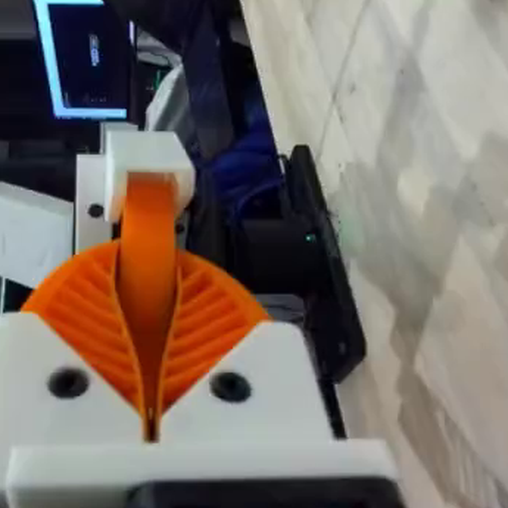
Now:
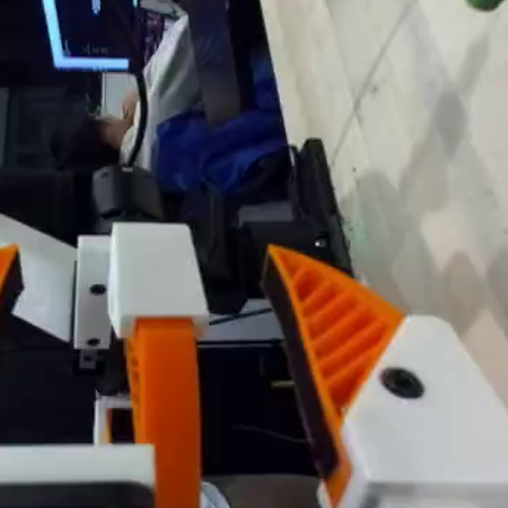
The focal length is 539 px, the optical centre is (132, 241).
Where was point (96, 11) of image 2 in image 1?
[95, 63]
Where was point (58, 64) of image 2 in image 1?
[58, 113]
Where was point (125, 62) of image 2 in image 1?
[123, 112]
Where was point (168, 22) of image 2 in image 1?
[163, 73]
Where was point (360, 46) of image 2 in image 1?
[338, 53]
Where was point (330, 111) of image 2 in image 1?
[315, 117]
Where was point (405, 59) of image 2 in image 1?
[378, 55]
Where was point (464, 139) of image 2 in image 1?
[432, 112]
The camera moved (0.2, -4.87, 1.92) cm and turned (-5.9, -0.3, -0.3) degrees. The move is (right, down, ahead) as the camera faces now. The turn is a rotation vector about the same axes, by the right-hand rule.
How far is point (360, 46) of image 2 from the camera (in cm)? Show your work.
Same point in image 1: (338, 53)
Lens distortion: small
Corrected for the turn = (338, 53) rotated by (5.9, 0.3, 0.3) degrees = (351, -11)
Parallax in y = -11 − 46 = -57 px
Pixels from centre = -11 − 241 = -252 px
Depth = (focal length × move down − pixels from centre × move ahead) / parallax = (539 × (-4.87) − (-252) × 1.92) / (-57) = (-2624.93 − (-483.84)) / (-57) = -2141.09 / (-57) = 37.6 cm
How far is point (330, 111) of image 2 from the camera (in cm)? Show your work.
Same point in image 1: (315, 117)
Lens distortion: small
Corrected for the turn = (315, 117) rotated by (5.9, 0.3, 0.3) degrees = (324, 58)
Parallax in y = 58 − 111 = -53 px
Pixels from centre = 58 − 241 = -183 px
Depth = (focal length × move down − pixels from centre × move ahead) / parallax = (539 × (-4.87) − (-183) × 1.92) / (-53) = (-2624.93 − (-351.36)) / (-53) = -2273.57 / (-53) = 42.9 cm
